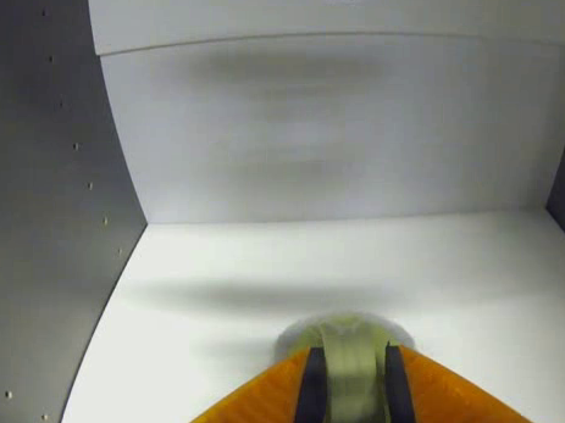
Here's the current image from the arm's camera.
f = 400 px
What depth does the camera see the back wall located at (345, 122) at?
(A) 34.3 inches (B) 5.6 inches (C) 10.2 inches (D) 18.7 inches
C

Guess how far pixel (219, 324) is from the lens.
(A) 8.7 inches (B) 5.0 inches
A

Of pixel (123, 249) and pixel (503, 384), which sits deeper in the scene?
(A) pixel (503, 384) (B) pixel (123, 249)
B

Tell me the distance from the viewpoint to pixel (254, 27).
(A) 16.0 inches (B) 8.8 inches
B

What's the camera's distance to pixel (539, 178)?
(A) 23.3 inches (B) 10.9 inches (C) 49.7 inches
B

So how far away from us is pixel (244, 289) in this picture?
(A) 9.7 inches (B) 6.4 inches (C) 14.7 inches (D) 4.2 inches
A

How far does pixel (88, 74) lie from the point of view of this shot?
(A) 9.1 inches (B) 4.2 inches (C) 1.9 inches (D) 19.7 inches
A

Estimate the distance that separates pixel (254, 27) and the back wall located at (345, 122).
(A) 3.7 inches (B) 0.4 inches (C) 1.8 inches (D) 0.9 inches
A

